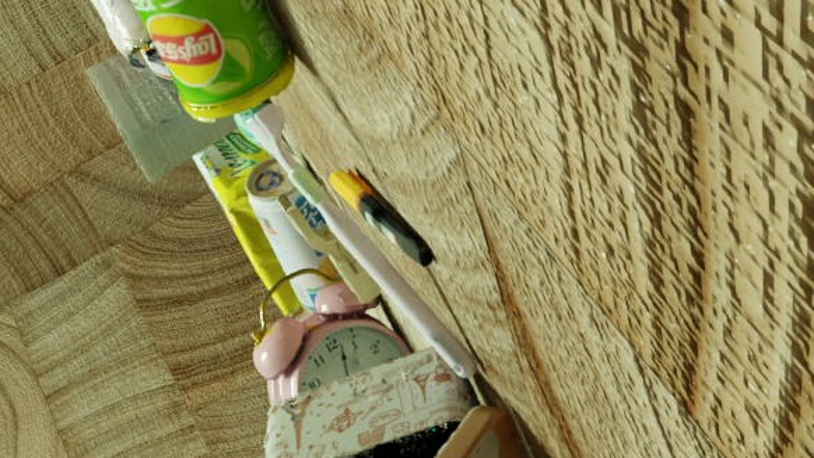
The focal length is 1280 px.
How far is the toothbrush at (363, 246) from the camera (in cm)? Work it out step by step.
Opposite edges: (251, 108), (475, 372)
Actual size across the line of sight ≈ 19.2 cm
Size in pixels = √((475 − 251)² + (372 − 108)²) = 346 px
Distance = focal length × actual size ÷ size in pixels = 1280 × 19.2 ÷ 346 = 71.0 cm
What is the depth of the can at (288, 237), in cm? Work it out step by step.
Opposite edges: (258, 163), (320, 289)
Actual size across the line of sight ≈ 11.1 cm
Size in pixels = √((320 − 258)² + (289 − 163)²) = 140 px
Distance = focal length × actual size ÷ size in pixels = 1280 × 11.1 ÷ 140 = 101.5 cm
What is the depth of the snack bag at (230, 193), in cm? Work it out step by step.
Opposite edges: (211, 144), (302, 307)
Actual size across the line of sight ≈ 18.2 cm
Size in pixels = √((302 − 211)² + (307 − 144)²) = 187 px
Distance = focal length × actual size ÷ size in pixels = 1280 × 18.2 ÷ 187 = 124.6 cm
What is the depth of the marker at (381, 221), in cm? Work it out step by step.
Opposite edges: (333, 171), (433, 262)
Actual size across the line of sight ≈ 7.6 cm
Size in pixels = √((433 − 333)² + (262 − 171)²) = 135 px
Distance = focal length × actual size ÷ size in pixels = 1280 × 7.6 ÷ 135 = 72.1 cm
